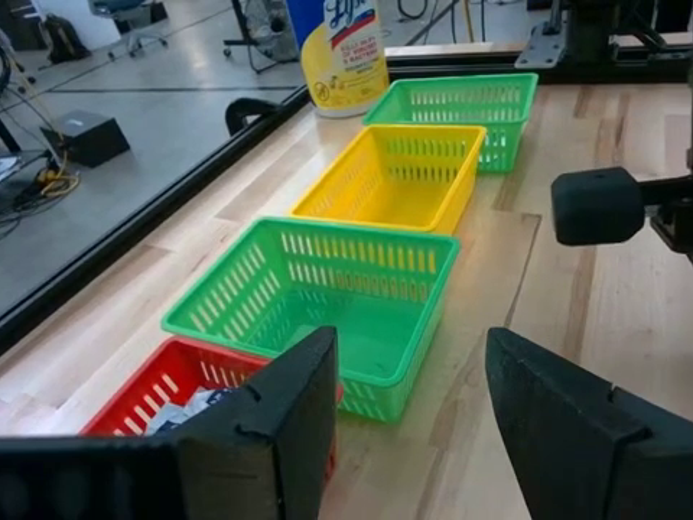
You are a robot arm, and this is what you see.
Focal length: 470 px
Figure out whether the spot at pixel 572,413 or the spot at pixel 126,25 is nearer the camera. Reply in plain English.
It looks like the spot at pixel 572,413 is nearer.
Say how far the spot at pixel 622,223 is from the spot at pixel 126,25. Reply in plain English.
It's about 6.211 metres.
Measure the spot at pixel 572,413 to the spot at pixel 451,282, straight line. Reply in plain English.
Roughly 0.271 metres in a straight line.
please estimate depth for the spot at pixel 451,282
Reply in plain English.
I'd estimate 0.335 metres.
Which one is less deep in the scene, the spot at pixel 97,135 or the spot at pixel 622,223? Reply in plain English.
Going with the spot at pixel 622,223.
How far back from the lens is the spot at pixel 184,119? Reply in plain English.
3.302 metres from the camera.
What's the camera's distance to the spot at pixel 622,71? Reply in plain English.
The spot at pixel 622,71 sits about 0.523 metres away.
Determine the distance from the spot at pixel 184,119 to the spot at pixel 97,135. Reply in plain English.
They're about 0.575 metres apart.
